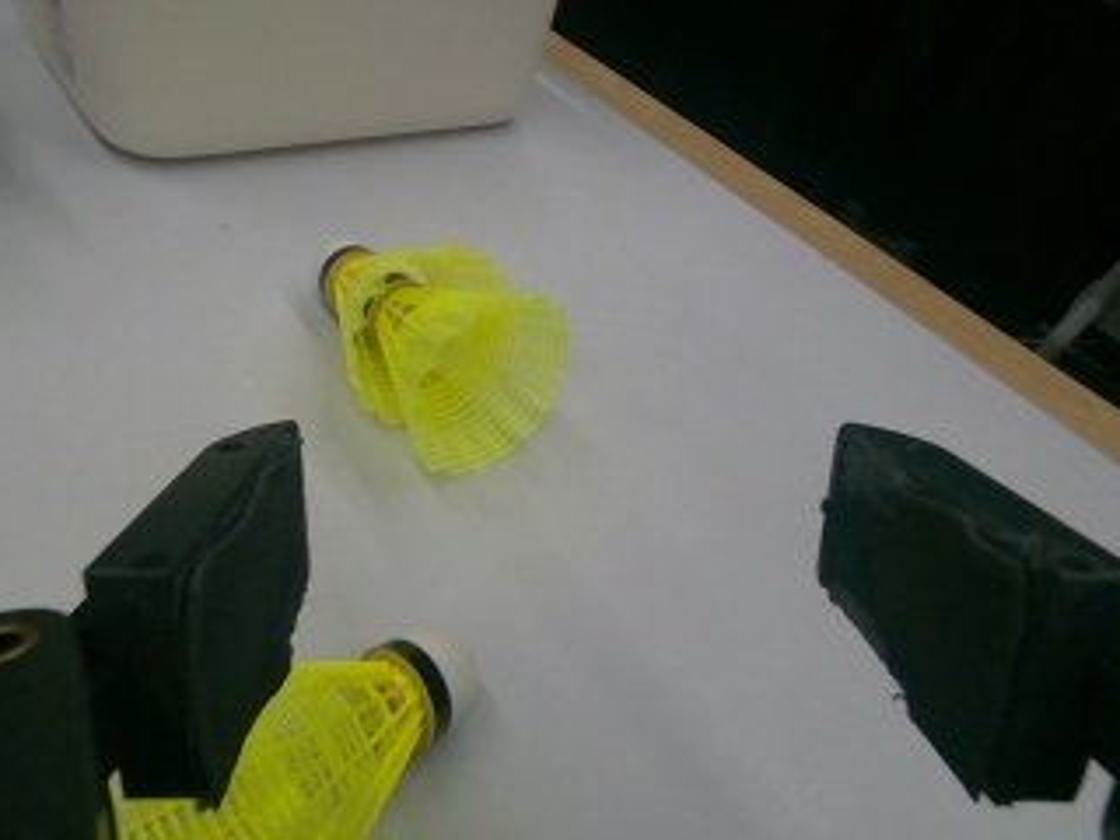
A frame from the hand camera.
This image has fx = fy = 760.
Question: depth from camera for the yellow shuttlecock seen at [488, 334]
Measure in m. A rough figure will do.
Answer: The camera is 0.27 m from the yellow shuttlecock seen at [488, 334].

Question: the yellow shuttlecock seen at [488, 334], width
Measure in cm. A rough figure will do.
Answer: I'd put it at 6 cm.

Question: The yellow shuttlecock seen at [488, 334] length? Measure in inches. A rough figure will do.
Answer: Somewhere around 4 in.

